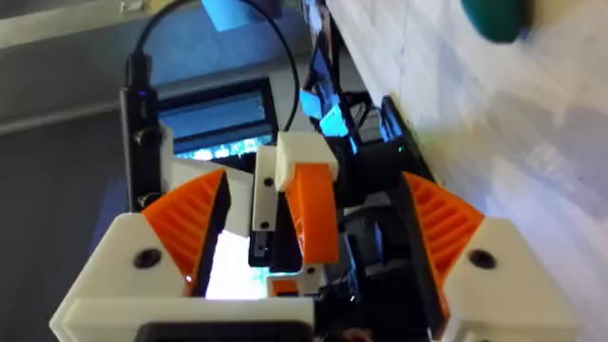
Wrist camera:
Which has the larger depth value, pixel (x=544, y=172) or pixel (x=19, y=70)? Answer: pixel (x=19, y=70)
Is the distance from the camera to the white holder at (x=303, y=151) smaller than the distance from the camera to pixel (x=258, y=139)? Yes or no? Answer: Yes.
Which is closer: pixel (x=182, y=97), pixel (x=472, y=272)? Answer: pixel (x=472, y=272)
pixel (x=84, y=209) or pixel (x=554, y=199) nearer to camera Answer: pixel (x=554, y=199)
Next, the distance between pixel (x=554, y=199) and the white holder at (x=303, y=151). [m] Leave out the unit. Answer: 0.16
